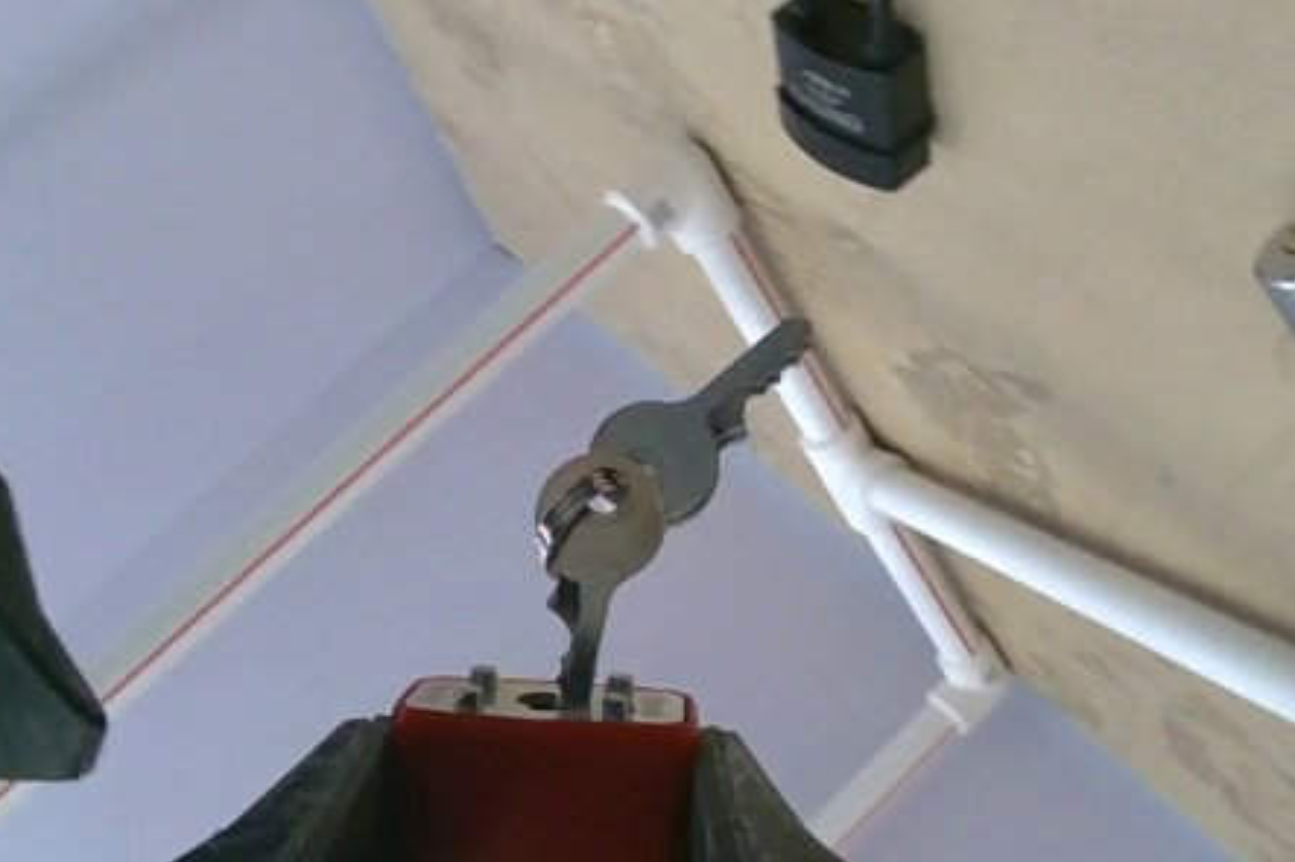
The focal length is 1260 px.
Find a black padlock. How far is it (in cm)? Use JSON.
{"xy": [846, 51], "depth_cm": 38.9}
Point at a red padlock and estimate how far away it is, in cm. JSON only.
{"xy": [536, 796], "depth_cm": 13.2}
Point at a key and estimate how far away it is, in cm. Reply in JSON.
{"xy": [597, 527], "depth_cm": 13.7}
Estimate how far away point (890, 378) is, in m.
0.602
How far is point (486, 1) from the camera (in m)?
0.661
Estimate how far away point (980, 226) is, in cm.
43.7
